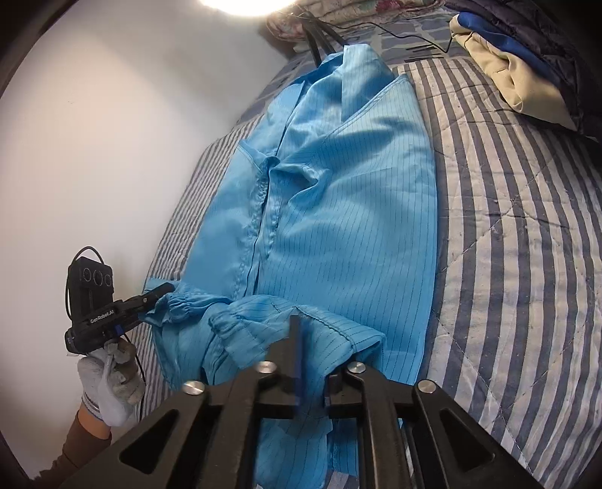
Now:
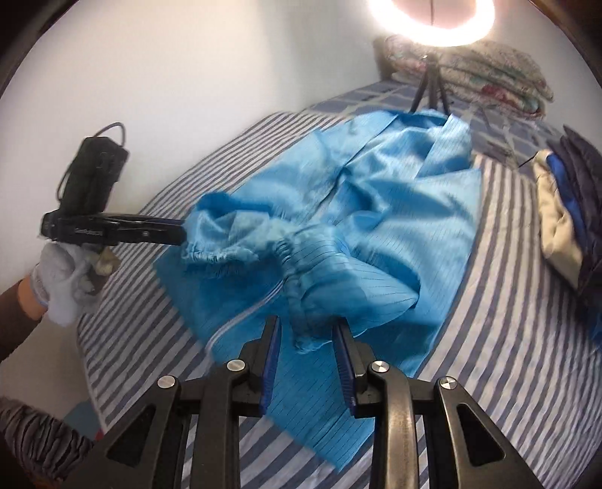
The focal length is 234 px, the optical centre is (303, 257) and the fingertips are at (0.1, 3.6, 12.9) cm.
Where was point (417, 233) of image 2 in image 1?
[364, 176]
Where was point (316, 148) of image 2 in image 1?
[244, 158]
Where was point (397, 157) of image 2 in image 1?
[317, 116]
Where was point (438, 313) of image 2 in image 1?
[423, 251]
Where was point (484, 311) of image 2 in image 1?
[485, 218]
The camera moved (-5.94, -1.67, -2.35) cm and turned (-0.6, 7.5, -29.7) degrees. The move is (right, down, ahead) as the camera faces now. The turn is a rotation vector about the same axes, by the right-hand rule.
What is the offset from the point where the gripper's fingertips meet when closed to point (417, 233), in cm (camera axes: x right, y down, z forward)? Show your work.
In image 1: (364, 176)
Lens distortion: too large to triangulate
Estimated depth ≈ 20.8 cm
Right of the camera ≈ 11.2 cm
Down from the camera ≈ -2.3 cm
From the fingertips = (right, down, depth) - fingertips = (11.2, -2.3, 20.8) - (0.1, 3.6, 12.9) = (11.1, -5.9, 7.9) cm
Would closing now pinch that exact spot? no
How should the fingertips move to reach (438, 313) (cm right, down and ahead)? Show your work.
In image 1: (423, 251)
Lens distortion: too large to triangulate
Estimated depth ≈ 15.4 cm
Right of the camera ≈ 10.4 cm
Down from the camera ≈ 4.3 cm
From the fingertips = (right, down, depth) - fingertips = (10.4, 4.3, 15.4) - (0.1, 3.6, 12.9) = (10.3, 0.7, 2.5) cm
Would closing now pinch that exact spot? no
